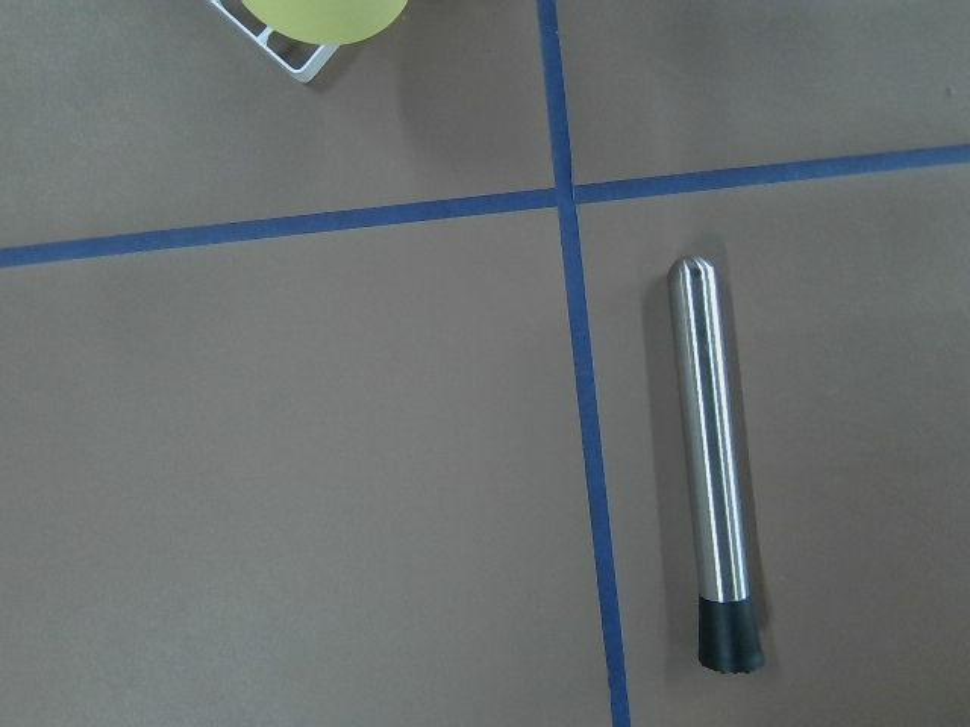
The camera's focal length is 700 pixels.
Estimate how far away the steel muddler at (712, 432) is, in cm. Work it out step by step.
Real size ~ 21.6 cm
Opposite edges: (698, 257), (732, 673)
Size in pixels = sqrt((732 - 698)**2 + (673 - 257)**2) = 417 px
Distance from the camera = focal length * real size / size in pixels = 700 * 21.6 / 417 = 36.3 cm
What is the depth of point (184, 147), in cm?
36.5
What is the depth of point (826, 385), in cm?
36.7
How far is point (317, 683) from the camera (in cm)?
37.0
